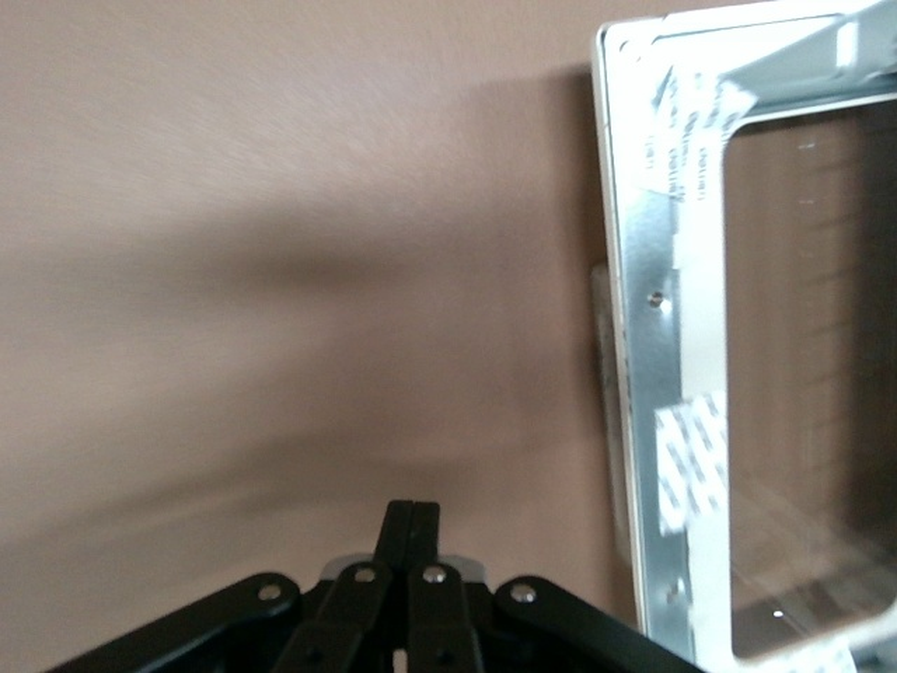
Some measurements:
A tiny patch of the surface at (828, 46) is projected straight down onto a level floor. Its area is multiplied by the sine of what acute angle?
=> 86 degrees.
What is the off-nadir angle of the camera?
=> 19 degrees.
